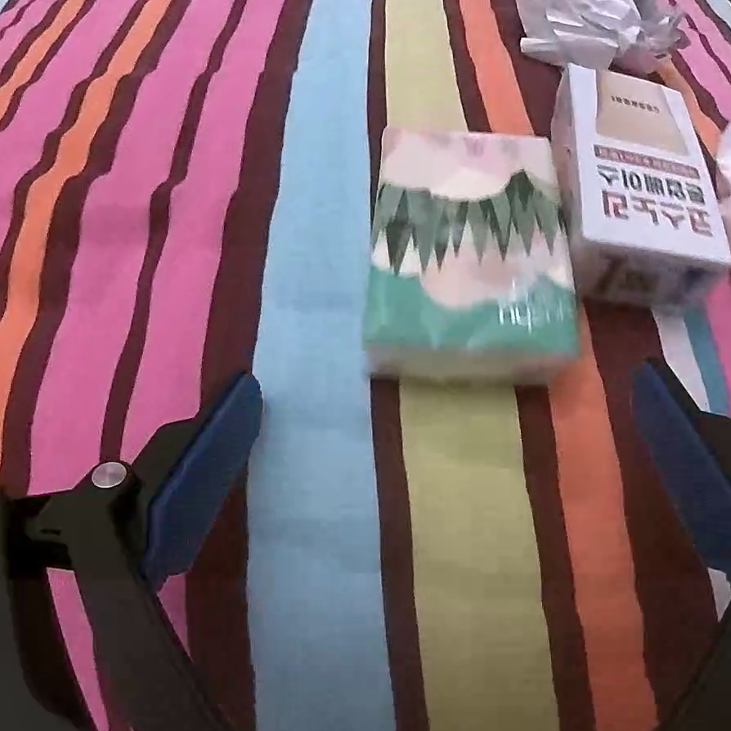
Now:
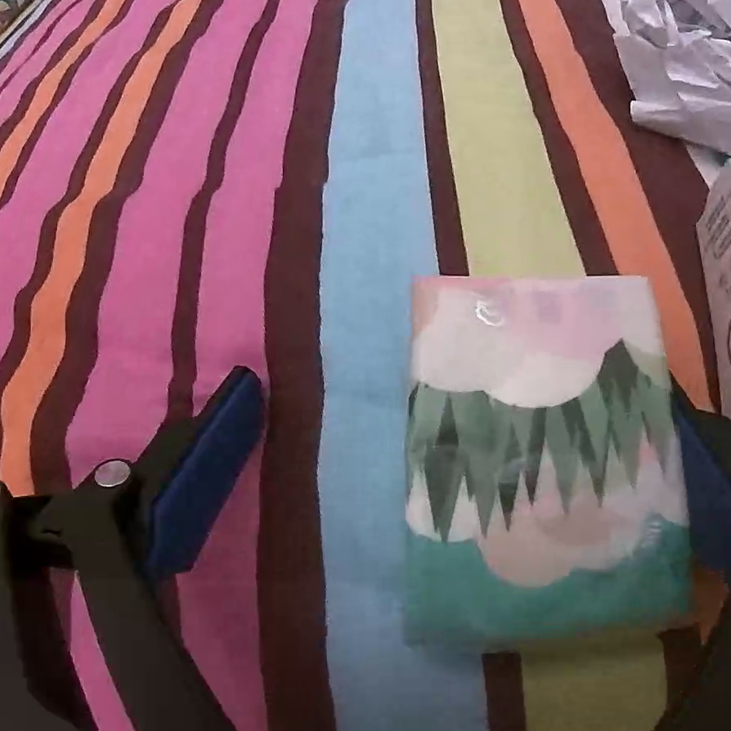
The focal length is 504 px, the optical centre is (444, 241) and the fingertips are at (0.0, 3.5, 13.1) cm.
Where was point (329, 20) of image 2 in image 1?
out of view
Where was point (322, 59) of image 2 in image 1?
out of view
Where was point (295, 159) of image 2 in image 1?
[275, 57]
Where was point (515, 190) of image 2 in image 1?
[428, 87]
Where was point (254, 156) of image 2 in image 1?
[245, 54]
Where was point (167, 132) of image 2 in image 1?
[178, 37]
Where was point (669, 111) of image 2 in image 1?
[548, 43]
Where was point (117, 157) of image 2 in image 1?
[138, 50]
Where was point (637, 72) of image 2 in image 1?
[528, 17]
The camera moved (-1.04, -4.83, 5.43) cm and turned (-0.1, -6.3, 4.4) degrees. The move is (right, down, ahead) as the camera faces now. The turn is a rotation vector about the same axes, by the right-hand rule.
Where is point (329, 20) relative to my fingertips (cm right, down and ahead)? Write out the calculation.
Match in image 1: out of view, so can't triangulate
Depth ≈ 19.7 cm
Right of the camera ≈ -4.9 cm
Down from the camera ≈ -9.5 cm
Offset = (right, down, depth) − fingertips = (-4.9, -9.5, 19.7) − (0.0, 3.5, 13.1) = (-4.9, -13.0, 6.6) cm
Would closing now pinch that exact spot? no
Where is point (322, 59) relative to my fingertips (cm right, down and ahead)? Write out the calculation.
Match in image 1: out of view, so can't triangulate
Depth ≈ 17.8 cm
Right of the camera ≈ -4.6 cm
Down from the camera ≈ -6.9 cm
Offset = (right, down, depth) − fingertips = (-4.6, -6.9, 17.8) − (0.0, 3.5, 13.1) = (-4.6, -10.4, 4.7) cm
Would closing now pinch that exact spot? no
